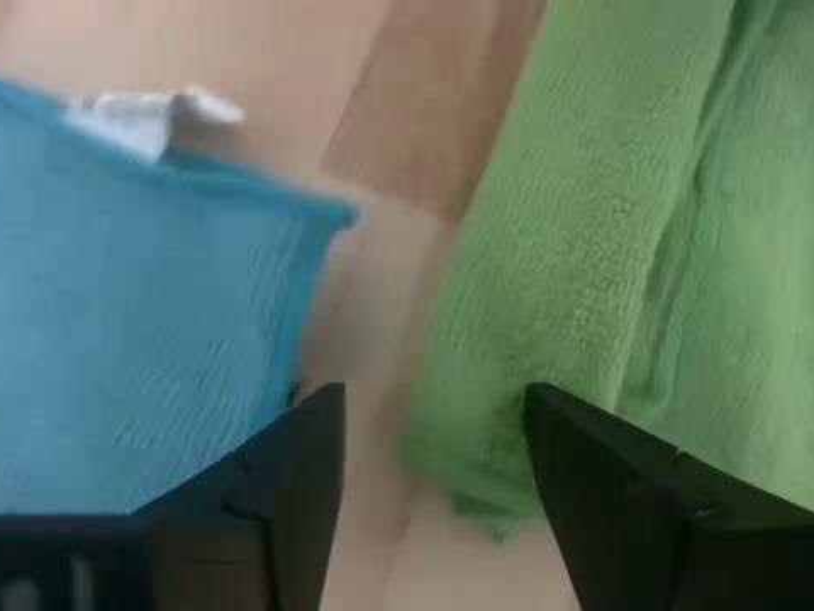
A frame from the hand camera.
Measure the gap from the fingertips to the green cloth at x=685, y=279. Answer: I'd put it at 6.7 cm.
